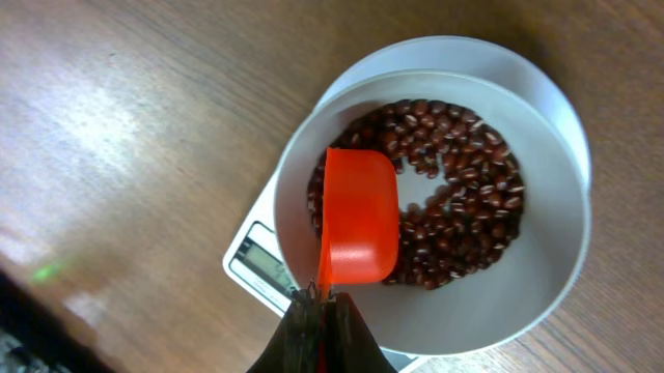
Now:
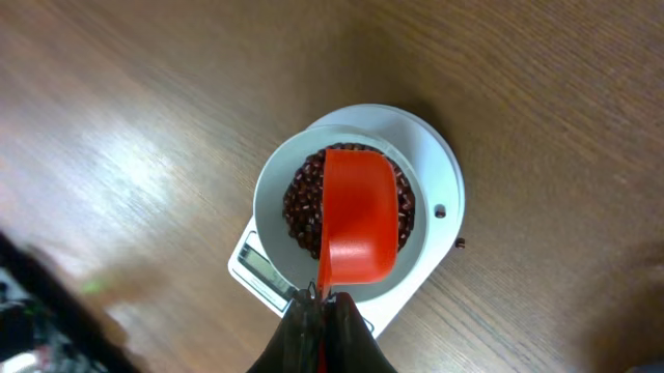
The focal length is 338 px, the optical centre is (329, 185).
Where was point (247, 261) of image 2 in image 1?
[249, 259]
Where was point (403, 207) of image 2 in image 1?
[504, 205]
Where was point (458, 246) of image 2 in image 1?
hidden
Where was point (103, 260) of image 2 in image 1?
[54, 245]
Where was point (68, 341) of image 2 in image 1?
[19, 344]
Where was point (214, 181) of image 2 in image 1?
[197, 148]
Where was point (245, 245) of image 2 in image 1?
[246, 238]
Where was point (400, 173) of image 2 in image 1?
[506, 151]
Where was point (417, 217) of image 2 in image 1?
[532, 222]
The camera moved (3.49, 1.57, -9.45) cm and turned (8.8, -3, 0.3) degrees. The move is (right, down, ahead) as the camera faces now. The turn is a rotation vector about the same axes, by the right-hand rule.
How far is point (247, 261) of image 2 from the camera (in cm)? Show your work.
In image 1: (249, 259)
Lens distortion: small
With the camera's turn undone = (249, 259) rotated by (-8.8, 3, -0.3) degrees = (265, 315)
Parallax in y = 315 - 261 = 54 px
Pixels from centre = 315 - 185 = 130 px
Depth = (focal length × move down - pixels from centre × move ahead) / parallax = (338 × 1.57 - 130 × (-9.45)) / 54 = (530.66 - (-1228.5)) / 54 = 1759.16 / 54 = 32.6 cm
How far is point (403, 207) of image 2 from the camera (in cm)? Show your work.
In image 1: (504, 205)
Lens distortion: small
With the camera's turn undone = (504, 205) rotated by (-8.8, 3, -0.3) degrees = (531, 258)
Parallax in x = 531 - 403 = 128 px
Pixels from centre = 531 - 329 = 202 px
Depth = (focal length × move right - pixels from centre × move ahead) / parallax = (338 × 3.49 - 202 × (-9.45)) / 128 = (1179.62 - (-1908.9)) / 128 = 3088.52 / 128 = 24.1 cm
